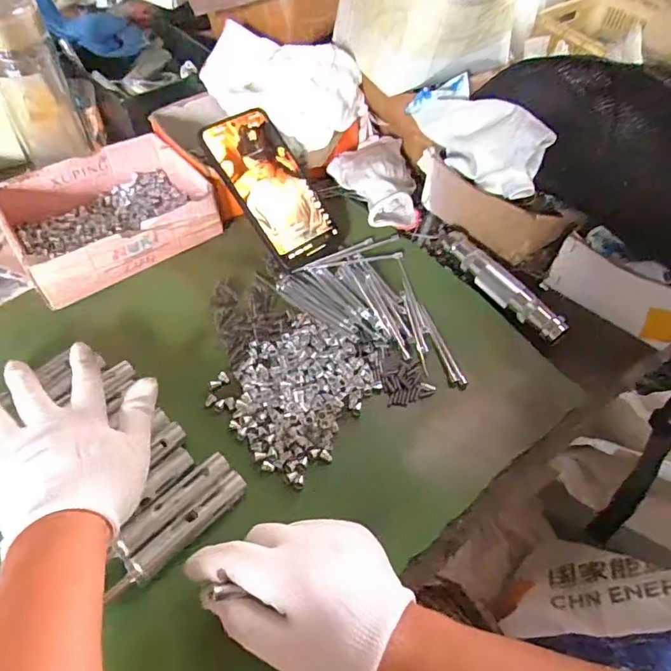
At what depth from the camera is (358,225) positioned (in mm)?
515

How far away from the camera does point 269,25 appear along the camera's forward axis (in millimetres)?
553

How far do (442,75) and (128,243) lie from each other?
1.080 ft

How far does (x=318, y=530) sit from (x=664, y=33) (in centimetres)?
162.9

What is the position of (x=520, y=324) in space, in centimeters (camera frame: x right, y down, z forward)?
(16.3, -1.0, 44.5)

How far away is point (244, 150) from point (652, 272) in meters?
0.38

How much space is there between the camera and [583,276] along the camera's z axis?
450mm

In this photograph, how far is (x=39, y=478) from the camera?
30.1cm

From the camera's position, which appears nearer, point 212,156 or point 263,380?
point 263,380

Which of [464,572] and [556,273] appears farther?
[464,572]

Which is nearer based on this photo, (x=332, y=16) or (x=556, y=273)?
(x=556, y=273)

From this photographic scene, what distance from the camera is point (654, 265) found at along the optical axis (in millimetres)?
424

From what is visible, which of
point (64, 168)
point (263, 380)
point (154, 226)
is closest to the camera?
point (263, 380)

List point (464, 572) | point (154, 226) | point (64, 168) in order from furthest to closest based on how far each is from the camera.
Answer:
point (464, 572)
point (64, 168)
point (154, 226)

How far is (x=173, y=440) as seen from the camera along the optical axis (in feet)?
1.21

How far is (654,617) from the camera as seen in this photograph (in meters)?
0.45

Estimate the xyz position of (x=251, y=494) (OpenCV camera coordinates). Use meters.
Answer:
(-0.059, 0.112, 0.355)

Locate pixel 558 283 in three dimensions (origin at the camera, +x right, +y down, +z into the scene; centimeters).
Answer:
(21.1, -4.9, 47.6)

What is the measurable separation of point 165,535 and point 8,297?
27.8 cm

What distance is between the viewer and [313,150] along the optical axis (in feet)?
1.71

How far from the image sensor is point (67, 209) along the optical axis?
0.52 m

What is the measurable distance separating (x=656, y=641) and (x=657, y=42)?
1493 millimetres

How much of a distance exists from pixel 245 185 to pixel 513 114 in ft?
0.80
